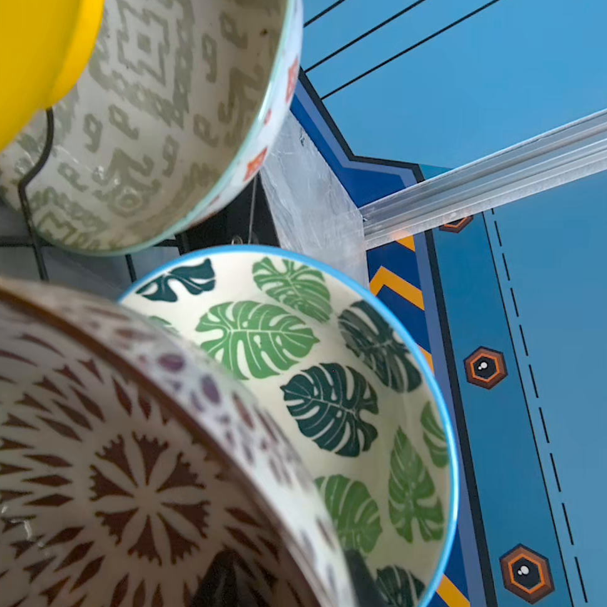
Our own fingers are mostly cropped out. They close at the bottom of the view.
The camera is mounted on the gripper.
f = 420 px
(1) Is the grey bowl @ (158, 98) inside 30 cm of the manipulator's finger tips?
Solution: Yes.
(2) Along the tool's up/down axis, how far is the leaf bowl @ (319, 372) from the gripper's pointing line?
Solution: Up 0.5 cm.
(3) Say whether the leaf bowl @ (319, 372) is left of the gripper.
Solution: No.
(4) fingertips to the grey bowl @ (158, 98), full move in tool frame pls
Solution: Left 5.2 cm, up 9.2 cm, forward 11.9 cm.
